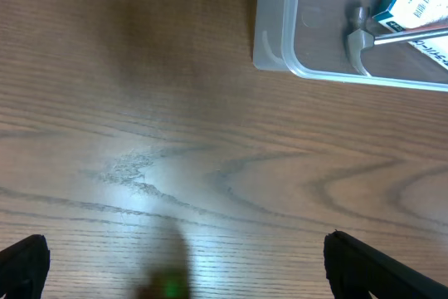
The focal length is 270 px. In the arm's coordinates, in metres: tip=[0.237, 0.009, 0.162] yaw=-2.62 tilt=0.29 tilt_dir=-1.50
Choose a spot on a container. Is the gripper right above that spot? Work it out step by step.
Container: at (303, 29)
Where the gripper would land: (171, 149)
Gap right in the picture ≈ 0.125 m
Gap up in the picture ≈ 0.116 m
Picture right, in the arm's axes = (cos(yaw), sin(yaw)) = (cos(-2.62), sin(-2.62)) = (-0.867, -0.498)
Picture up, in the arm's axes = (-sin(yaw), cos(yaw)) = (0.498, -0.867)
Move = gap right · picture right + gap up · picture up = 0.125 · (-0.867, -0.498) + 0.116 · (0.498, -0.867) = (-0.051, -0.163) m
New position = tip + move = (0.237, 0.009) + (-0.051, -0.163) = (0.186, -0.154) m
Length of the move = √((-0.051)² + (-0.163)²) = 0.171 m
Lined up (within 0.02 m)? 0.171 ≥ 0.02, so no
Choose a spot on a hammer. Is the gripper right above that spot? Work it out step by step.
Hammer: at (362, 40)
Where the gripper would land: (171, 149)
Gap right in the picture ≈ 0.187 m
Gap up in the picture ≈ 0.108 m
Picture right, in the arm's axes = (cos(yaw), sin(yaw)) = (cos(-2.62), sin(-2.62)) = (-0.867, -0.498)
Picture up, in the arm's axes = (-sin(yaw), cos(yaw)) = (0.498, -0.867)
Move = gap right · picture right + gap up · picture up = 0.187 · (-0.867, -0.498) + 0.108 · (0.498, -0.867) = (-0.108, -0.187) m
New position = tip + move = (0.237, 0.009) + (-0.108, -0.187) = (0.129, -0.178) m
Length of the move = √((-0.108)² + (-0.187)²) = 0.216 m
Lined up (within 0.02 m)? 0.216 ≥ 0.02, so no
